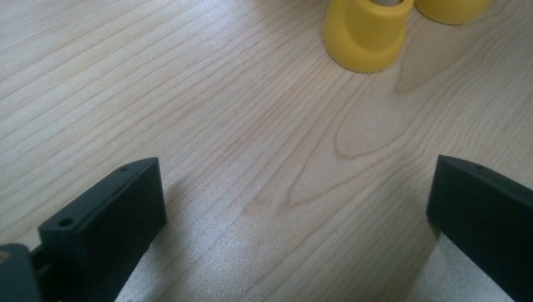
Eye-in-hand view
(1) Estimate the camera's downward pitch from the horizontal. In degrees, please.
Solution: 65 degrees.
